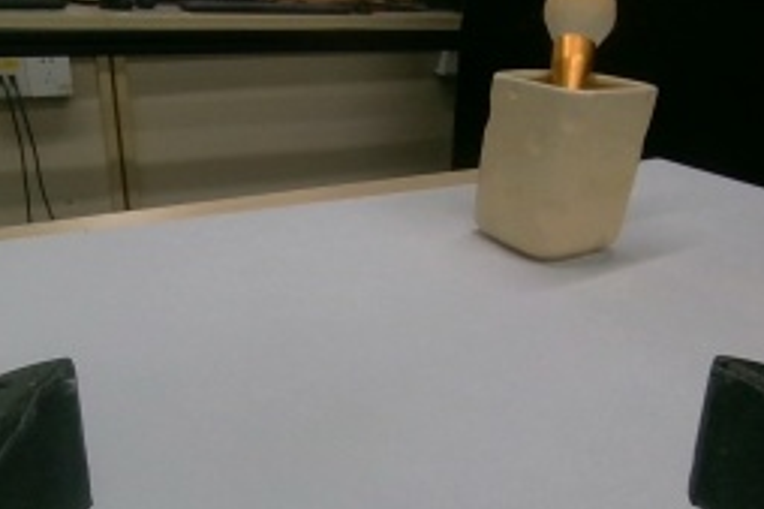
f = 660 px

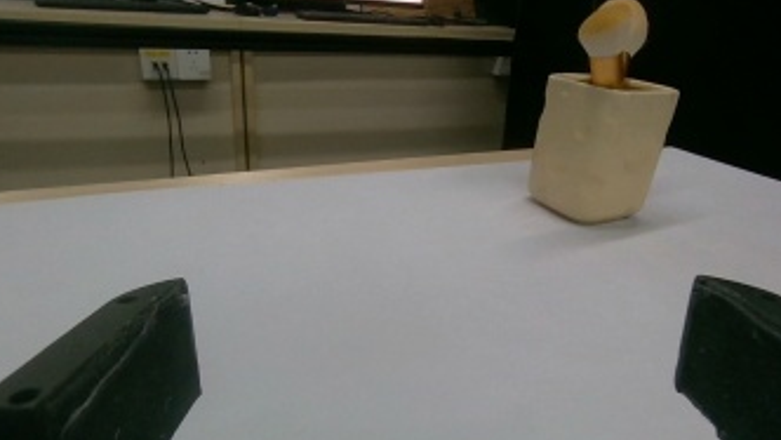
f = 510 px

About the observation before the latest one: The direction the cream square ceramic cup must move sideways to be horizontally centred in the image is left.
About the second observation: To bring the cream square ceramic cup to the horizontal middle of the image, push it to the left.
